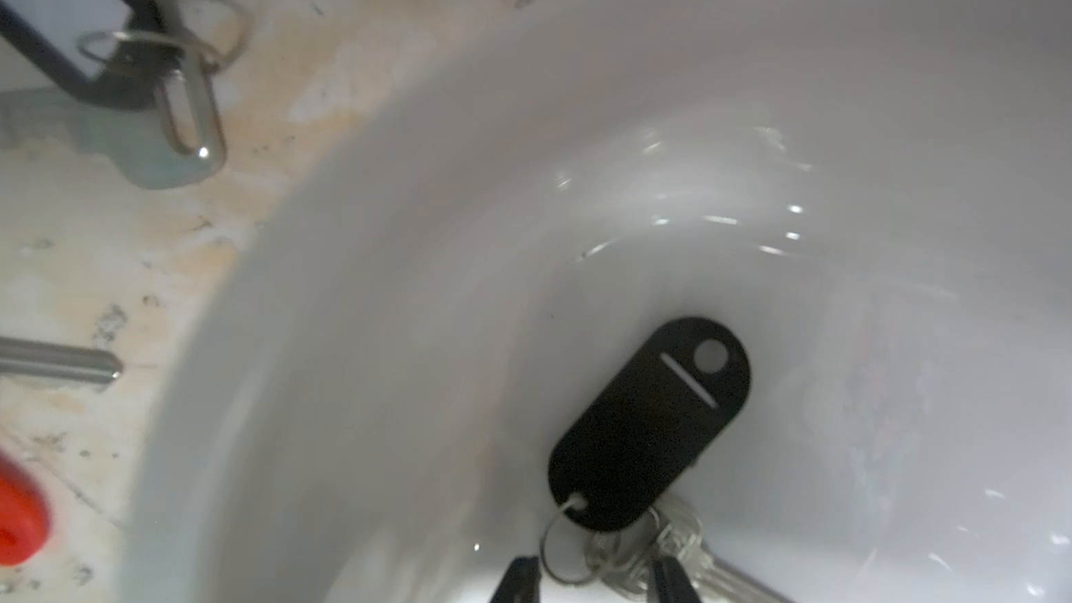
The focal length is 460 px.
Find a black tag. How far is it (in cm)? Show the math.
Pixel: (677, 392)
Endpoints: (606, 386), (692, 462)
Apparent size = sqrt((692 - 606)**2 + (462 - 386)**2) = 115 px
Real size ~ 2.4 cm
Depth = focal length * real size / apparent size = 460 * 2.4 / 115 = 9.6 cm
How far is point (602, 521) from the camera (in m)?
0.102
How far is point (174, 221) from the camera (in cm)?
8.8
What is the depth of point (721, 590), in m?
0.105
